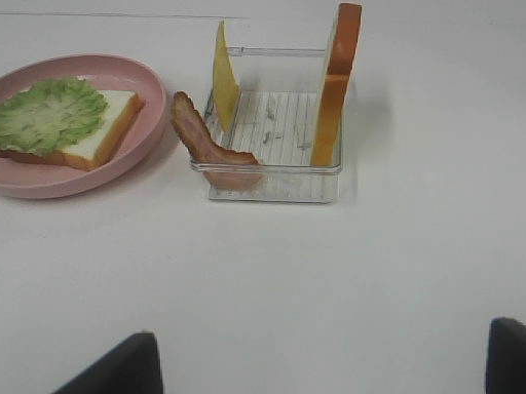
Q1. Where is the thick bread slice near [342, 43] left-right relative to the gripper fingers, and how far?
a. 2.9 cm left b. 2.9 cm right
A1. b. 2.9 cm right

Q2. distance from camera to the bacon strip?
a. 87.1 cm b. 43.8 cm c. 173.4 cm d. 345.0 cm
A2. b. 43.8 cm

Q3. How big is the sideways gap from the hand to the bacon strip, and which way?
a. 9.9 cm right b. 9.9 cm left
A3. b. 9.9 cm left

